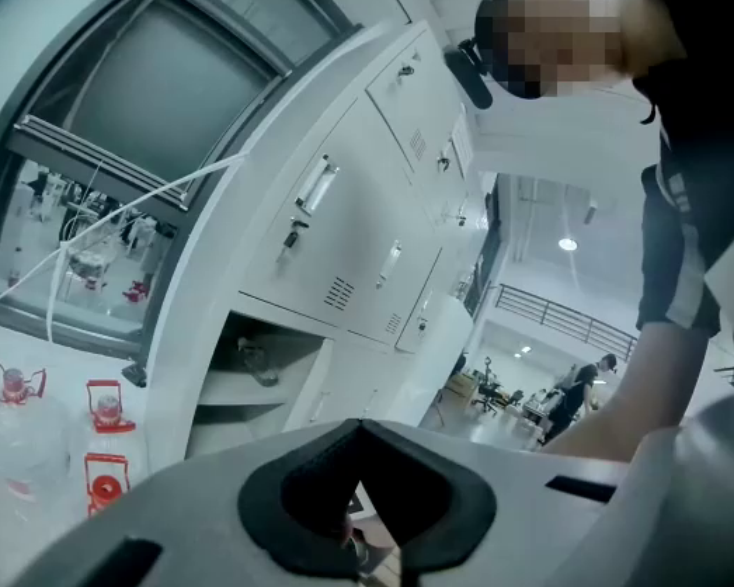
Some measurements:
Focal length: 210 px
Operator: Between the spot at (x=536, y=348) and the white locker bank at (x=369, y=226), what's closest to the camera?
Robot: the white locker bank at (x=369, y=226)
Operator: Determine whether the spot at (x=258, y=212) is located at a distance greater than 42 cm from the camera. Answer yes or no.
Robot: no
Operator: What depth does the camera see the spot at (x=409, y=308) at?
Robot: 74.1 cm
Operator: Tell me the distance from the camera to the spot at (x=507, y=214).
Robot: 491.0 cm
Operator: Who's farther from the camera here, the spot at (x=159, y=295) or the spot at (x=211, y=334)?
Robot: the spot at (x=159, y=295)
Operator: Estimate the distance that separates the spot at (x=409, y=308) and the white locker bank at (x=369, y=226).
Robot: 36.6 cm
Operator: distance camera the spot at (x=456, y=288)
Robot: 110.8 cm
